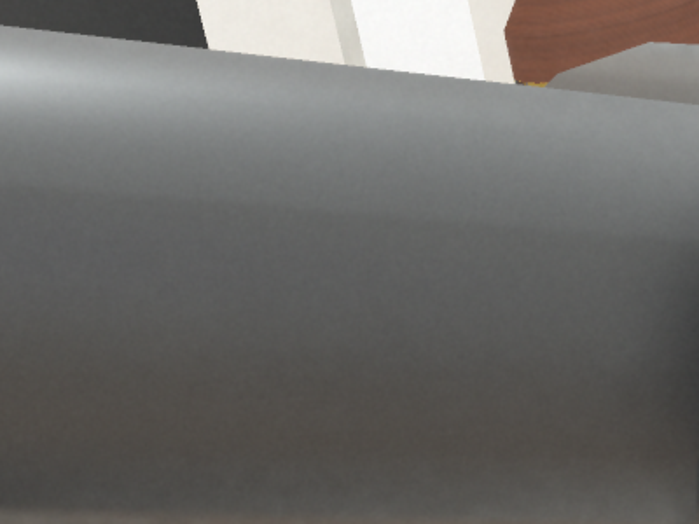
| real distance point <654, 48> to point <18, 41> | 153 mm |
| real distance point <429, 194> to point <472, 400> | 31 mm |
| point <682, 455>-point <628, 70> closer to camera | point <682, 455> |
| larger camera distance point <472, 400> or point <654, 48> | point <654, 48> |
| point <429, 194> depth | 308 mm |
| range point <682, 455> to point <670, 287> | 28 mm |
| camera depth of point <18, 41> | 301 mm |
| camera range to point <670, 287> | 321 mm |
